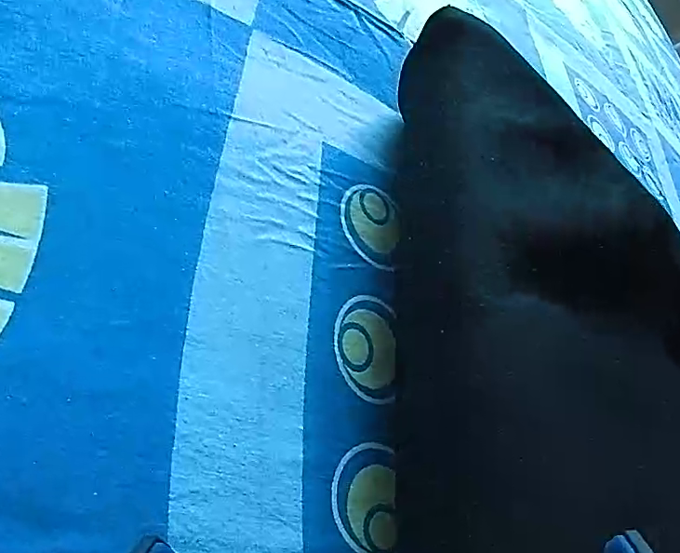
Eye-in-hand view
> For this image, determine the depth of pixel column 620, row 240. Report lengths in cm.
22 centimetres
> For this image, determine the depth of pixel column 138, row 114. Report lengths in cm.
17 centimetres
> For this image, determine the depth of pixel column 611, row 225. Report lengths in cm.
22 centimetres
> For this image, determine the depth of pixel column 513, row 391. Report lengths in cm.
16 centimetres
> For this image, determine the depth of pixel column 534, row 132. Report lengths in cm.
22 centimetres
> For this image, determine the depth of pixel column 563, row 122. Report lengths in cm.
23 centimetres
